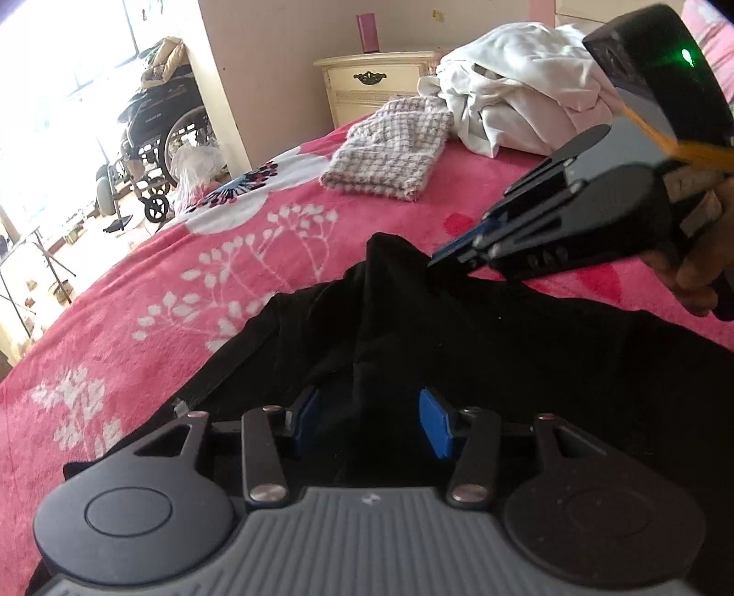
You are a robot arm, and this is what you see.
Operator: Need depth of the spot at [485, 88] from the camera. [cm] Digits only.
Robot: 34.6
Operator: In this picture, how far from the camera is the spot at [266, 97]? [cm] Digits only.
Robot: 113.8
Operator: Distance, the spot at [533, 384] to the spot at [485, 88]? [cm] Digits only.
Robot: 37.2
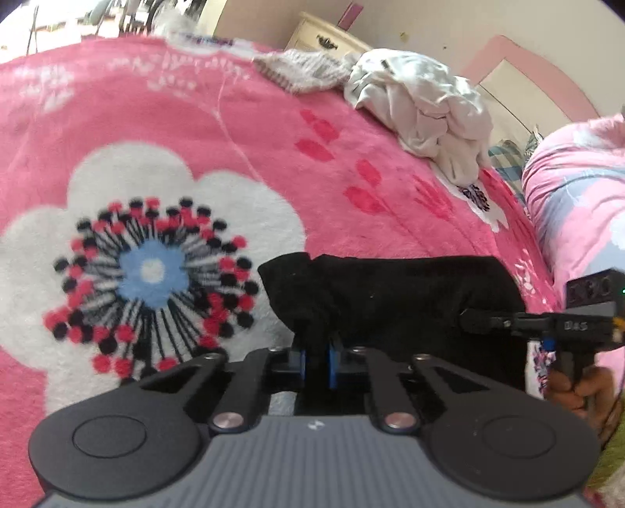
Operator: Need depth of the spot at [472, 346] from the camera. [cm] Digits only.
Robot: 21.6
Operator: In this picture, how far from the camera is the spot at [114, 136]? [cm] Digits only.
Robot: 19.4
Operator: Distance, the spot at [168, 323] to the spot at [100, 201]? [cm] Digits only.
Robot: 10.6
